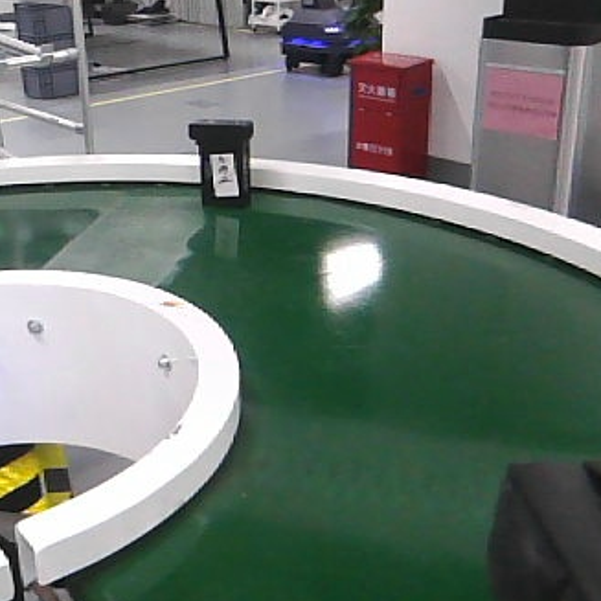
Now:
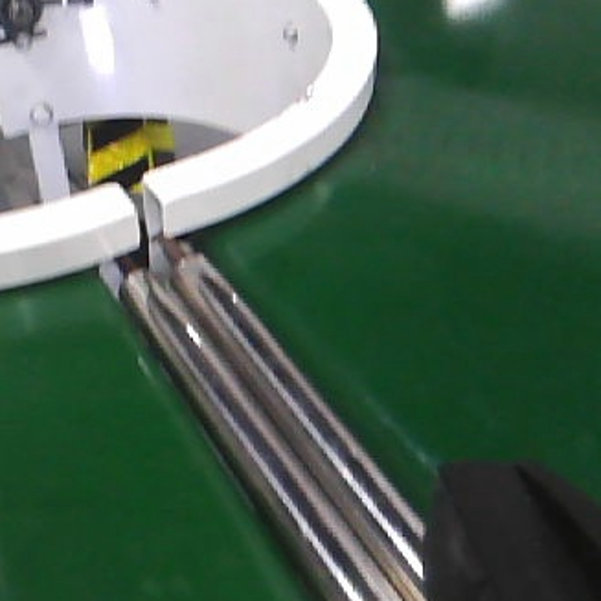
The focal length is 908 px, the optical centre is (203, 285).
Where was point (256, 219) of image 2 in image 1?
[132, 559]
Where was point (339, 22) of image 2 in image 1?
[203, 356]
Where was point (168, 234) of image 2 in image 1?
[43, 582]
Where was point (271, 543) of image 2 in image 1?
out of view
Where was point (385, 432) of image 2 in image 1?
out of view
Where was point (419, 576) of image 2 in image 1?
out of view
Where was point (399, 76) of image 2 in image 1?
[264, 401]
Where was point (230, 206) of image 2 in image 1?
[106, 548]
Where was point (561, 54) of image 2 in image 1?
[406, 376]
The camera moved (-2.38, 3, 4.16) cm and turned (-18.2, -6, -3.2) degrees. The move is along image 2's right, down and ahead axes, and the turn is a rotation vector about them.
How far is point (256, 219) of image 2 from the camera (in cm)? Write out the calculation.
Match in image 1: (132, 559)
Lens distortion: small
Corrected for the turn = (132, 559) rotated by (18.2, 6, 3.2) degrees = (222, 261)
Disparity in y = 261 − 219 = 42 px
Pixels from centre = 261 − 285 = -24 px
Depth = (focal length × move down − pixels from centre × move ahead) ÷ disparity = (908 × 3 − (-24) × 4.16) ÷ 42 = (2724 − (-99.84)) ÷ 42 = 2823.84 ÷ 42 = 67.2 cm
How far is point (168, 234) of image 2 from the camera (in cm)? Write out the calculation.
Match in image 1: (43, 582)
Lens distortion: small
Corrected for the turn = (43, 582) rotated by (18.2, 6, 3.2) degrees = (138, 276)
Disparity in y = 276 − 234 = 42 px
Pixels from centre = 276 − 285 = -9 px
Depth = (focal length × move down − pixels from centre × move ahead) ÷ disparity = (908 × 3 − (-9) × 4.16) ÷ 42 = (2724 − (-37.44)) ÷ 42 = 2761.44 ÷ 42 = 65.7 cm
